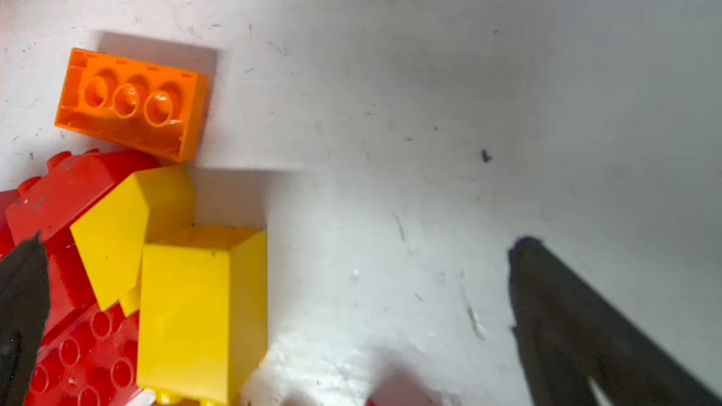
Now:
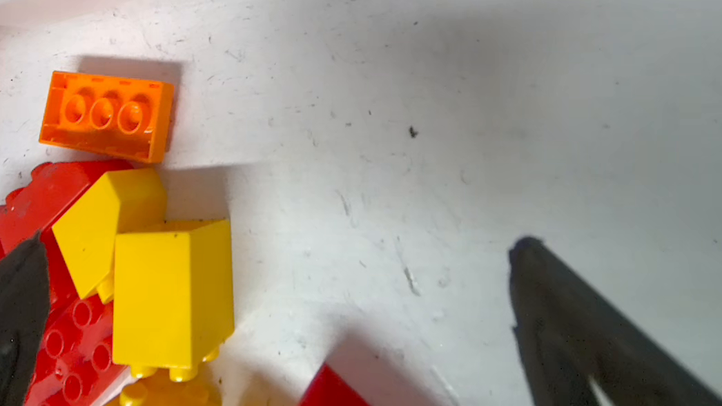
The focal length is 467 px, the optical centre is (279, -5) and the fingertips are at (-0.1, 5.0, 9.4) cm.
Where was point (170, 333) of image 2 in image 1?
[204, 361]
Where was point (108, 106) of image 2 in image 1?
[133, 92]
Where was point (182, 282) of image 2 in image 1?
[220, 307]
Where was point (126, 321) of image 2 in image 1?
[153, 340]
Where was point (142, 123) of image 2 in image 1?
[172, 115]
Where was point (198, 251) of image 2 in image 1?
[237, 273]
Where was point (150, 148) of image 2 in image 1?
[180, 145]
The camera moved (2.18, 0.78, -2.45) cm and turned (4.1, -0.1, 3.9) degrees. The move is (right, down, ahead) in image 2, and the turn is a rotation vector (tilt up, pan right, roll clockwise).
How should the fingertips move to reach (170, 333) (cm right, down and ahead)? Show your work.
Match in image 1: (204, 361)
Lens distortion: small
Corrected for the turn = (204, 361) rotated by (-4.1, 0.1, -3.9) degrees = (228, 423)
Disparity in y = 423 - 333 = 90 px
Pixels from centre = 423 - (-5) = 428 px
Depth = (focal length * move down - pixels from centre * move ahead) / disparity = (467 * 0.78 - 428 * (-2.45)) / 90 = (364.26 - (-1048.6)) / 90 = 1412.86 / 90 = 15.7 cm
Right of the camera: about -3.7 cm
Down from the camera: about 10.7 cm
Offset = (right, down, depth) - fingertips = (-3.7, 10.7, 15.7) - (-0.1, 5.0, 9.4) = (-3.6, 5.7, 6.3) cm
Would the fingertips close on that exact spot? no
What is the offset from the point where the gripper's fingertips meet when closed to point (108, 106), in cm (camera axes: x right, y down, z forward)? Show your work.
Match in image 1: (133, 92)
Lens distortion: small
Corrected for the turn = (133, 92) rotated by (-4.1, 0.1, -3.9) degrees = (139, 137)
Disparity in x = 139 - 108 = 31 px
Pixels from centre = 139 - 279 = -140 px
Depth = (focal length * move right - pixels from centre * move ahead) / disparity = (467 * 2.18 - (-140) * (-2.45)) / 31 = (1018.06 - 343) / 31 = 675.06 / 31 = 21.8 cm
Right of the camera: about -8.0 cm
Down from the camera: about 4.9 cm
Offset = (right, down, depth) - fingertips = (-8.0, 4.9, 21.8) - (-0.1, 5.0, 9.4) = (-7.9, -0.1, 12.4) cm
Would the fingertips close on that exact spot? no
